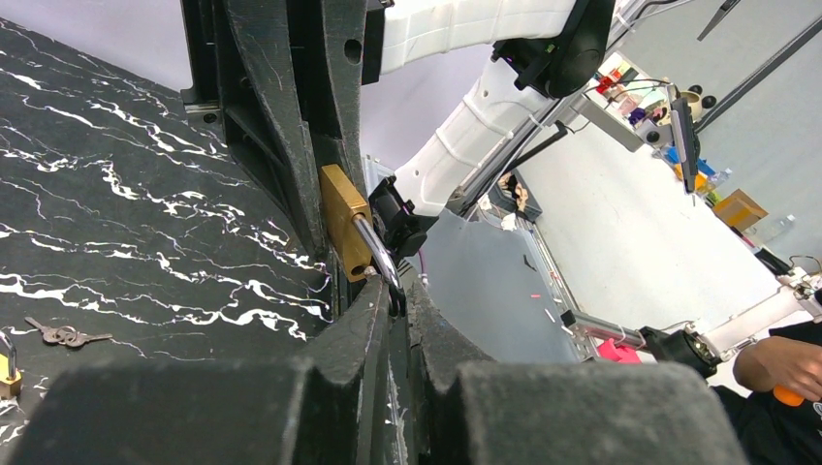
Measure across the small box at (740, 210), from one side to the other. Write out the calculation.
Real size: about 16.1 cm
Edge pixels: (728, 225), (750, 199)
Size in the image = sqrt((750 - 728)^2 + (225 - 199)^2) = 34 px
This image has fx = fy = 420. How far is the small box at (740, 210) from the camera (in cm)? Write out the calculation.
Depth = focal length * real size / size in the image = 420 * 16.1 / 34 = 198.9 cm
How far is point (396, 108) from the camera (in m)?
0.772
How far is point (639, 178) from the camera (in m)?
2.542
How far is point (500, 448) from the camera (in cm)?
3.0
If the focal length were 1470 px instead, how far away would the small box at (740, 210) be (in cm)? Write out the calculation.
Depth = focal length * real size / size in the image = 1470 * 16.1 / 34 = 696.1 cm
